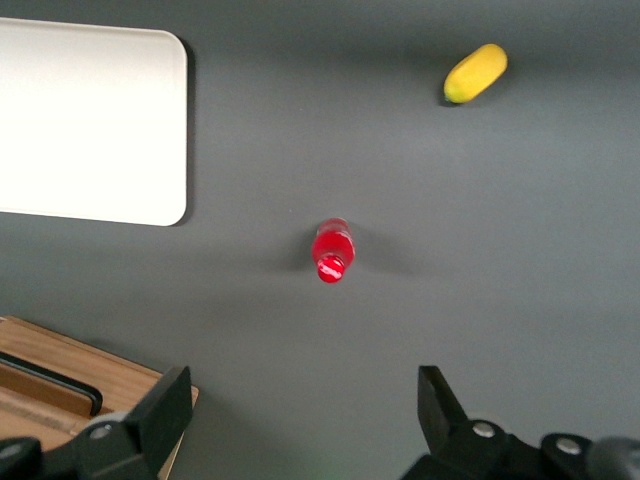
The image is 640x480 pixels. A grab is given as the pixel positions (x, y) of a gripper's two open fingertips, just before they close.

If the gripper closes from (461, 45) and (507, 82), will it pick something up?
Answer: Yes

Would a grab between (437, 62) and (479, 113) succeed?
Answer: Yes

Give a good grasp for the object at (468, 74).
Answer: [[456, 57], [487, 95]]

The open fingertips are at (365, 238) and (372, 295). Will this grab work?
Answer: No

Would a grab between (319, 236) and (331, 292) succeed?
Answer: Yes

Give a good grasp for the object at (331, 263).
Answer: [[308, 235], [358, 284]]

